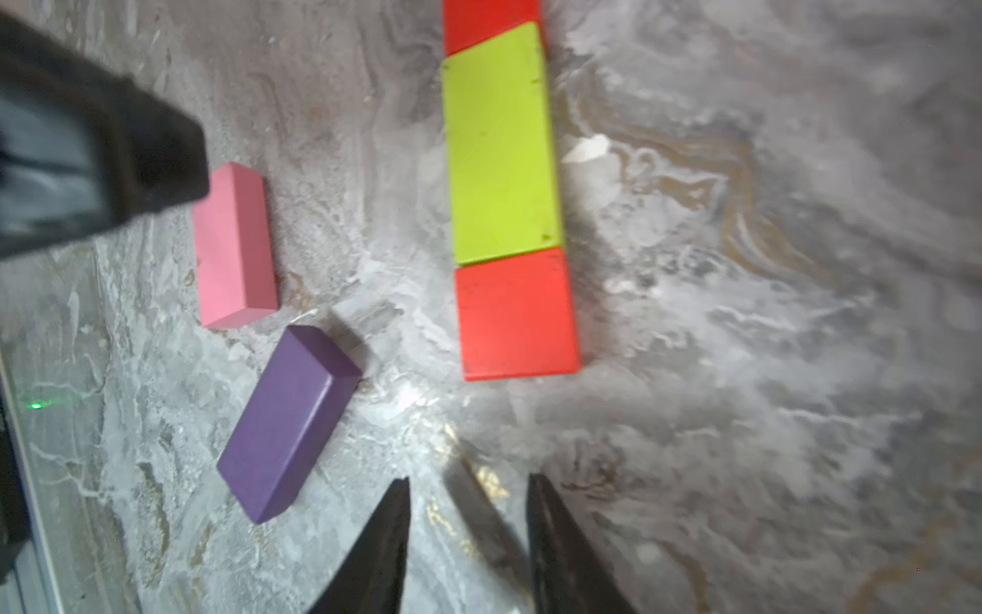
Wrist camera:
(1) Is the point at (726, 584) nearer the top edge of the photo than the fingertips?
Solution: No
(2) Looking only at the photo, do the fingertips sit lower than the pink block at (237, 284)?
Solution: Yes
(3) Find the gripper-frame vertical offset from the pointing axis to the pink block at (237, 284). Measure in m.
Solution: Up: 0.034 m
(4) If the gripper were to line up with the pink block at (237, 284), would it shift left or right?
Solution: Left
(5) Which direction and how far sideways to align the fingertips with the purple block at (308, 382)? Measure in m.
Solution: Left: 0.056 m
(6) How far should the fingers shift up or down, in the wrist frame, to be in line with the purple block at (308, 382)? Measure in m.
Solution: Up: 0.014 m
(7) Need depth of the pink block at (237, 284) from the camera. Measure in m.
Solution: 0.133 m
